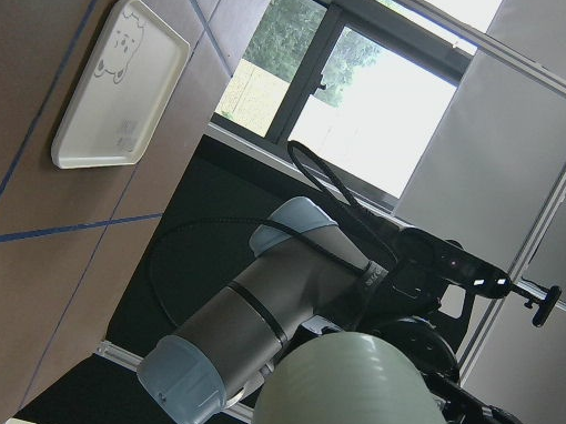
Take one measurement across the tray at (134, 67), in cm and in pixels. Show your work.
Actual size ≈ 22.4 cm
Edge pixels: (88, 167), (158, 17)
Size in the image = √((158 - 88)² + (167 - 17)²) = 166 px
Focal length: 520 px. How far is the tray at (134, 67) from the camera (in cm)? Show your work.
Depth = focal length · actual size / size in the image = 520 · 22.4 / 166 = 70.2 cm
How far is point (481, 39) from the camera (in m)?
1.311
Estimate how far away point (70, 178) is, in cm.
68.9
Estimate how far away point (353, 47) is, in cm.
266.8
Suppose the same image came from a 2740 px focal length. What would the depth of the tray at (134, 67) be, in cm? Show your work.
Depth = focal length · actual size / size in the image = 2740 · 22.4 / 166 = 369.7 cm
